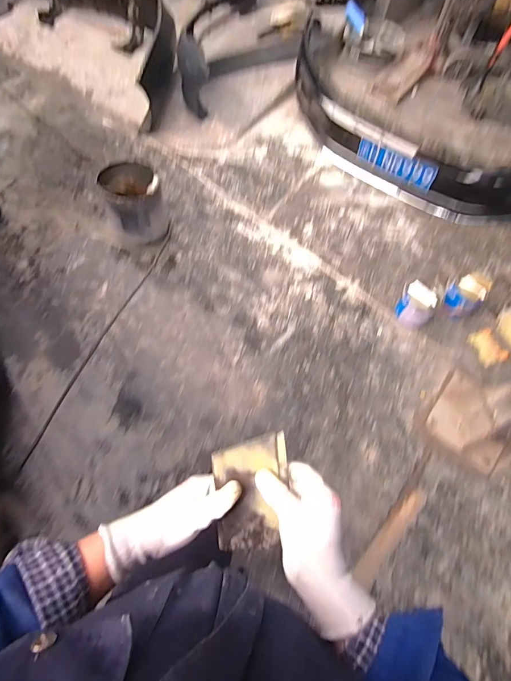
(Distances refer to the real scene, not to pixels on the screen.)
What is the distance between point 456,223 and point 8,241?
2465 millimetres

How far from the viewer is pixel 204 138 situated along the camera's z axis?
2.279 meters

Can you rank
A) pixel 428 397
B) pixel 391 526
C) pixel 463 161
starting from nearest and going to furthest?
pixel 391 526 < pixel 428 397 < pixel 463 161

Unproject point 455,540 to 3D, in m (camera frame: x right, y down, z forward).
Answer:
(0.761, 0.763, 1.395)

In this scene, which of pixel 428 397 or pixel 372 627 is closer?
pixel 372 627

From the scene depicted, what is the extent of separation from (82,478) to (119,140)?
79.09 inches

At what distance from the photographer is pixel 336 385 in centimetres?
158.8

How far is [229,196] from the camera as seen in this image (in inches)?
81.82

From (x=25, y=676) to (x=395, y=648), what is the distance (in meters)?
0.298

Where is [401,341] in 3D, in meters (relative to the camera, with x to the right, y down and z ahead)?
(0.682, 0.005, 1.688)

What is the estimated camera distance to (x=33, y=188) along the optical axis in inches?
81.96

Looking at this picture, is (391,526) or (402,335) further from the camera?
(402,335)

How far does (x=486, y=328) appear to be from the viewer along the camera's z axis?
1.762 m

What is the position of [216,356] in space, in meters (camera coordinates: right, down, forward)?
(-0.174, 0.072, 1.631)

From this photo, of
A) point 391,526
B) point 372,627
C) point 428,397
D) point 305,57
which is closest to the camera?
point 372,627

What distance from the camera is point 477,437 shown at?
4.871ft

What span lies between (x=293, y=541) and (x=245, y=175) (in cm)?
215.9

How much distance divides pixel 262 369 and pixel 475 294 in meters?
1.019

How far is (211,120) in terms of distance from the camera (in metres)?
2.308

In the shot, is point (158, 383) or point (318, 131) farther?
point (318, 131)

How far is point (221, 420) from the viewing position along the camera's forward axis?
150.2 centimetres

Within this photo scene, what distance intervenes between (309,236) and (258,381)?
88.1 centimetres

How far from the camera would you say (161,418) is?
4.876 ft
